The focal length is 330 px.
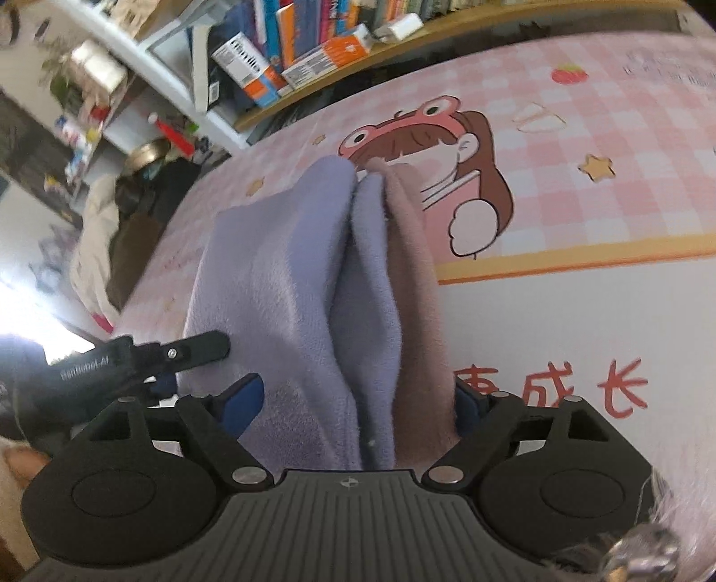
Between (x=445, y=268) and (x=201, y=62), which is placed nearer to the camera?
(x=445, y=268)

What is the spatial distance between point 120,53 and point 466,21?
577 mm

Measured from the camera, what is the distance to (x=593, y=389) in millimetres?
113

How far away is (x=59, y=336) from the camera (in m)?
1.985

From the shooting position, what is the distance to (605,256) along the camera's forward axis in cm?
13.4

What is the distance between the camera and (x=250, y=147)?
56.3 cm

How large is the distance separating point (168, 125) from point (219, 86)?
201 millimetres

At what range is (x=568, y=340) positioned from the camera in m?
0.131

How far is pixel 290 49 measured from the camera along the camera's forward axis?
44.4cm

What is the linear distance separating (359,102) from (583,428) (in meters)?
0.441

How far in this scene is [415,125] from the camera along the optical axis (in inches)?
11.38

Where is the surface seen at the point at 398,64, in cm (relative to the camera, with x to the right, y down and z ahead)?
(10.2, -45.7, 53.4)

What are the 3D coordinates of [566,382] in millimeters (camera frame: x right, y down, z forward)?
(98, 38, 123)

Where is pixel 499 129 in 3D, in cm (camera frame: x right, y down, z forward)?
(12.2, -13.4, 22.2)

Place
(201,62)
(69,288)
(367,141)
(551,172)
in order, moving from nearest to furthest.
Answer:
(551,172) → (367,141) → (201,62) → (69,288)

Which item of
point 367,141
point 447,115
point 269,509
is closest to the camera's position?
point 269,509

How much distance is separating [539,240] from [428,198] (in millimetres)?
92

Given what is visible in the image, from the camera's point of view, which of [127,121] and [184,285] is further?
[127,121]

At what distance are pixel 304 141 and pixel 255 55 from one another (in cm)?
22.4

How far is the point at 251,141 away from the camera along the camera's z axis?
592 mm

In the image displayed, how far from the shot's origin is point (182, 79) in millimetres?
466

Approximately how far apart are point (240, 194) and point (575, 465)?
1.604 feet

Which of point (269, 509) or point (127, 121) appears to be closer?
point (269, 509)
